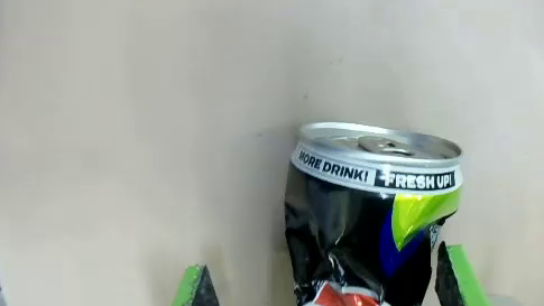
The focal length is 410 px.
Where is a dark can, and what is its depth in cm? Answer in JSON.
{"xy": [370, 255], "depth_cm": 11.1}
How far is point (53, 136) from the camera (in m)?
0.162
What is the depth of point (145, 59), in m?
0.153
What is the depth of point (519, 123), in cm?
15.0
